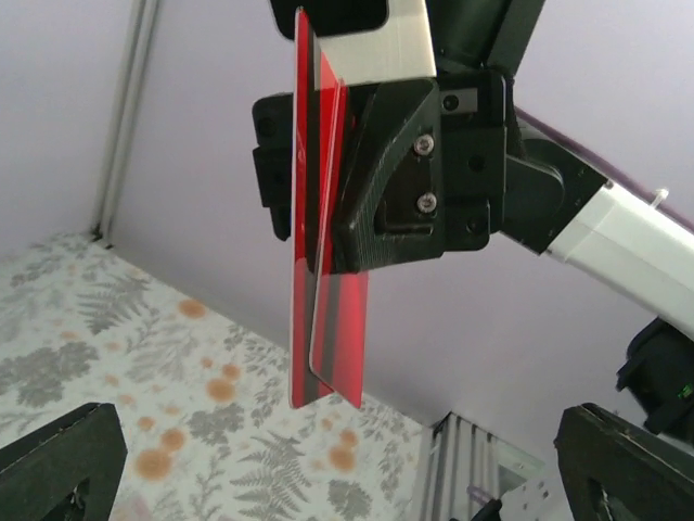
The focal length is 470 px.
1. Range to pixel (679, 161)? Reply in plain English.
Pixel (679, 161) lies at roughly 60.1 cm from the camera.
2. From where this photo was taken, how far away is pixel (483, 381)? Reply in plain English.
Pixel (483, 381) has a depth from the camera of 79.2 cm.
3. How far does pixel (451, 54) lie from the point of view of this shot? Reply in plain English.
The depth of pixel (451, 54) is 22.7 cm.
